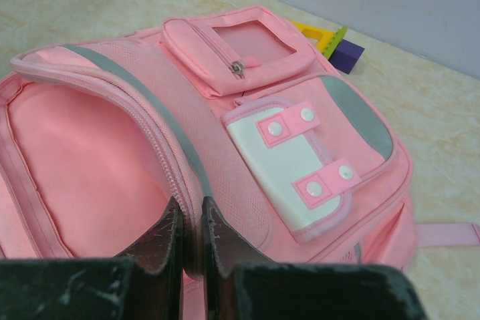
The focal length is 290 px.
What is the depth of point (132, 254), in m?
0.079
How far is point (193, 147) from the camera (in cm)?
19.7
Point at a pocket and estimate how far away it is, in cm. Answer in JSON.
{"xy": [240, 48], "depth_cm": 30.2}
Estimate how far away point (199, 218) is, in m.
0.118
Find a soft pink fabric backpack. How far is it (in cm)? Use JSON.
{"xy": [200, 107], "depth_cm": 22.8}
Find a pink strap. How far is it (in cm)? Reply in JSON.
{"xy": [462, 234], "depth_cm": 35.1}
